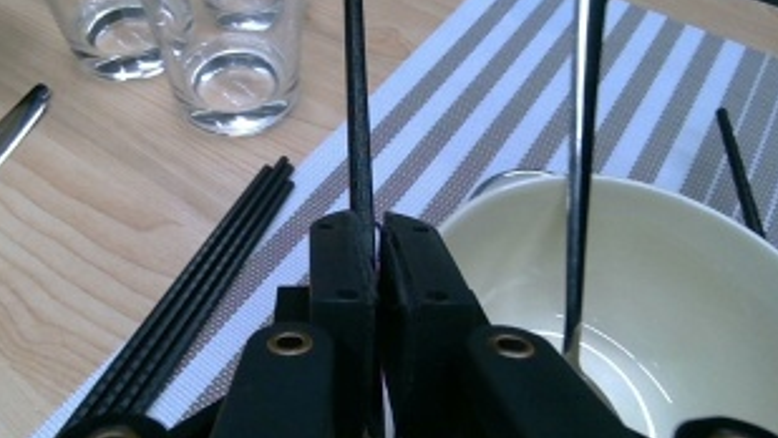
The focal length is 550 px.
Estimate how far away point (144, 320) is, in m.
0.210
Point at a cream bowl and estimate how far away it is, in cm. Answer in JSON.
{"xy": [718, 338], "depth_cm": 16.9}
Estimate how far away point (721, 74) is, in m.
0.299
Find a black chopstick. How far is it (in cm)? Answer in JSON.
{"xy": [129, 378], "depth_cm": 19.7}
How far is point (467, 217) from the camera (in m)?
0.161
